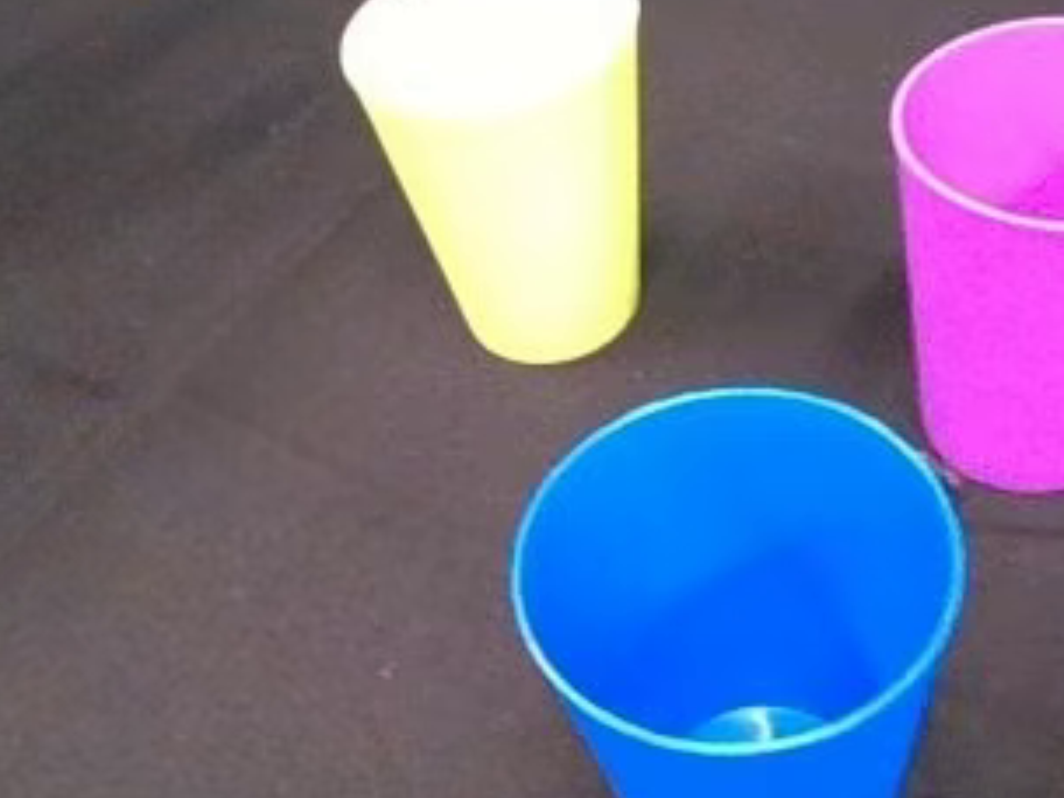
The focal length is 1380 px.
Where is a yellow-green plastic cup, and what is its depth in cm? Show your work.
Pixel: (495, 61)
Opposite edges: (386, 152), (638, 152)
Size in pixels = 638 − 386 = 252 px
Actual size ≈ 5.5 cm
Distance = focal length × actual size / size in pixels = 1380 × 5.5 / 252 = 30.1 cm
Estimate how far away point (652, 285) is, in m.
0.353
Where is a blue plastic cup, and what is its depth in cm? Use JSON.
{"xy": [743, 568], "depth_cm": 23.9}
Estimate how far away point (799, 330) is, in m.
0.336
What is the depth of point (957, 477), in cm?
30.0
